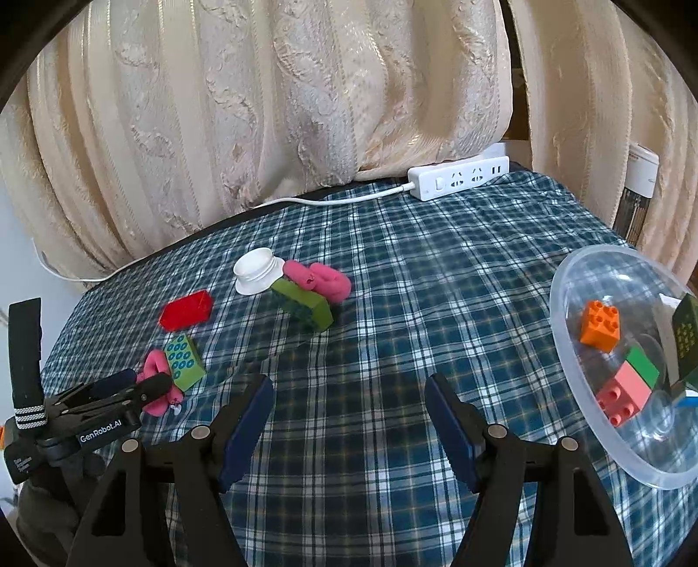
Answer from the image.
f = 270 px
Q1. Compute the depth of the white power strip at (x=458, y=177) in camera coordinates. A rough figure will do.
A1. 34 cm

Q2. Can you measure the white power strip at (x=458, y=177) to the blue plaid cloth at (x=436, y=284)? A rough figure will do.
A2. 22 cm

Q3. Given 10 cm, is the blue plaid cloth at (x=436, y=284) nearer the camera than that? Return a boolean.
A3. false

